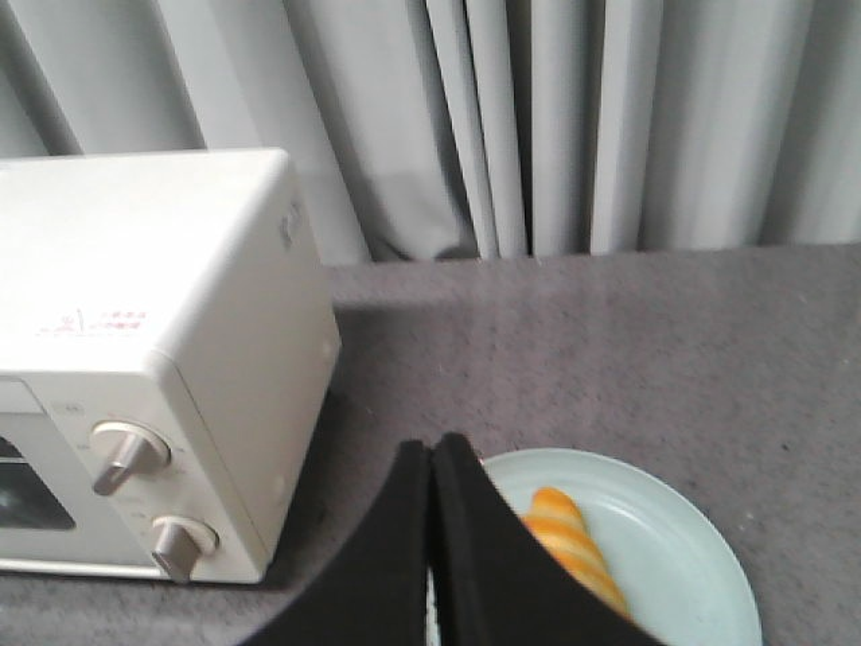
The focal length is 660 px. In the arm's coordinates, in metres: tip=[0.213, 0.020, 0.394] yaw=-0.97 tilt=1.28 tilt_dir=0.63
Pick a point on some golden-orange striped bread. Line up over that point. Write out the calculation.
Golden-orange striped bread: pixel (554, 521)
Spot straight below the gripper: below the picture
Error right in the picture ≈ 0.040 m
Error up in the picture ≈ 0.161 m
Picture right, in the arm's axes = (cos(yaw), sin(yaw)) = (cos(-0.97), sin(-0.97)) = (0.565, -0.825)
Picture up, in the arm's axes = (-sin(yaw), cos(yaw)) = (0.825, 0.565)
Move = error right × picture right + error up × picture up = 0.040 × (0.565, -0.825) + 0.161 × (0.825, 0.565) = (0.155, 0.058) m
New position = tip + move = (0.213, 0.020) + (0.155, 0.058) = (0.368, 0.078) m
Length of the move = √(0.155² + 0.058²) = 0.165 m
Lined up already (within 0.02 m)? 0.165 ≥ 0.02, so no
